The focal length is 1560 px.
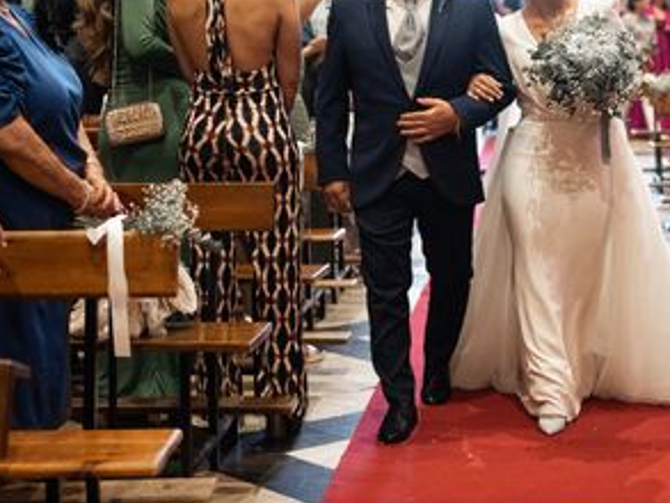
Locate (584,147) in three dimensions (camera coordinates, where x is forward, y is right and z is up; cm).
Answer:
(636, 102, 43)

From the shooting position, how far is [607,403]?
21.6ft

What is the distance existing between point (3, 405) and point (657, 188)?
13.2m

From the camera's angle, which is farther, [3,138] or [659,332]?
[659,332]

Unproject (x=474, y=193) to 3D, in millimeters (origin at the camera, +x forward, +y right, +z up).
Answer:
(6033, 539, 226)

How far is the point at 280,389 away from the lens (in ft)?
20.7

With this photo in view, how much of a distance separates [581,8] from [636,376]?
1574 millimetres

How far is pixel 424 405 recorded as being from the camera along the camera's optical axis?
6.63m

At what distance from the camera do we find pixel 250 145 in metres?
6.04

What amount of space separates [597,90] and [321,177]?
112 centimetres

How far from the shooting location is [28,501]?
463 centimetres

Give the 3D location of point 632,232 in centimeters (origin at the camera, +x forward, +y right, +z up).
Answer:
(650, 125, 8)

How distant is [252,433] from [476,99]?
1671 millimetres

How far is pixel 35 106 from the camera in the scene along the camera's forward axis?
474cm

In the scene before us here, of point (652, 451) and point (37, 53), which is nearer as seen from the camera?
point (37, 53)

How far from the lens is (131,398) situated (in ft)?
20.6

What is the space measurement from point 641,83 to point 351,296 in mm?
3859

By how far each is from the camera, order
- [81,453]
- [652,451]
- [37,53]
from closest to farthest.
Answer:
[81,453] < [37,53] < [652,451]

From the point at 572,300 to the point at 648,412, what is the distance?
574mm

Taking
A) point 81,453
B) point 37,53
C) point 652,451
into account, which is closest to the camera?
point 81,453

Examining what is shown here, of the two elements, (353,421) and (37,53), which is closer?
(37,53)

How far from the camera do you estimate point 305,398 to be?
21.4 feet

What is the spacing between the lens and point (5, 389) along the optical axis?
291 cm
